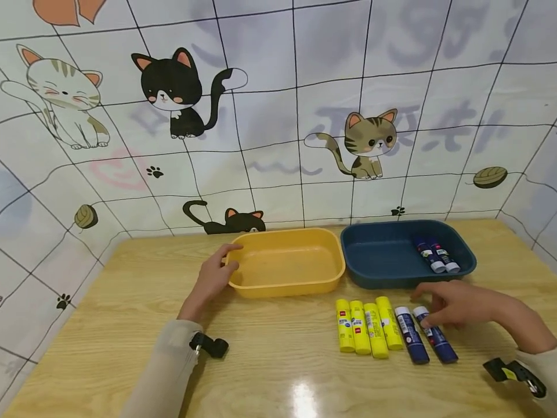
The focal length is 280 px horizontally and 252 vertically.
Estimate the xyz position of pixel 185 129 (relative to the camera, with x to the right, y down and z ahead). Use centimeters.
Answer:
(-18.2, -17.3, 54.3)

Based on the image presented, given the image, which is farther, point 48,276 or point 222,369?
point 48,276

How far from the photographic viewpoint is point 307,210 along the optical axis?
2.274ft

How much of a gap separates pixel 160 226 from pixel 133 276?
149 mm

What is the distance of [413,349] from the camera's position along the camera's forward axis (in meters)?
0.439

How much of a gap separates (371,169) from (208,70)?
1.283 feet

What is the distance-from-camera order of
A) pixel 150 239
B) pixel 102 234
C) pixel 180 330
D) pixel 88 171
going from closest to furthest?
pixel 180 330, pixel 88 171, pixel 102 234, pixel 150 239

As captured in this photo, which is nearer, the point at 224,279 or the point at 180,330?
the point at 180,330

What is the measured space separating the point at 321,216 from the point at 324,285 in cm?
22.7

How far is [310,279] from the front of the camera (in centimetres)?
58.8

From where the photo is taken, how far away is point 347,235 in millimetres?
632

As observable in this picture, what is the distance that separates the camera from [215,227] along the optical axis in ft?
2.399

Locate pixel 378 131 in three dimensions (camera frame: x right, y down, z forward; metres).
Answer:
(0.202, -0.173, 0.553)

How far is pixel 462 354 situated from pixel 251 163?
538 mm

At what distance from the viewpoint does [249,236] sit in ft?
2.167

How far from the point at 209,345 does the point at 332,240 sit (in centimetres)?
33.9

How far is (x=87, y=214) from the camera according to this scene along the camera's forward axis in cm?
62.7

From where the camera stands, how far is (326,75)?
0.477 meters

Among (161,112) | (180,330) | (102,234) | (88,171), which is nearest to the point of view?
(180,330)

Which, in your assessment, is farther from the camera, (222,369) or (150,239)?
(150,239)

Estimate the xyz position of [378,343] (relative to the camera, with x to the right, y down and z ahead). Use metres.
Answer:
(0.164, 0.246, 0.450)

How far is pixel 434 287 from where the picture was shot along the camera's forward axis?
46.4cm

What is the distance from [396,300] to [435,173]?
1.056 ft
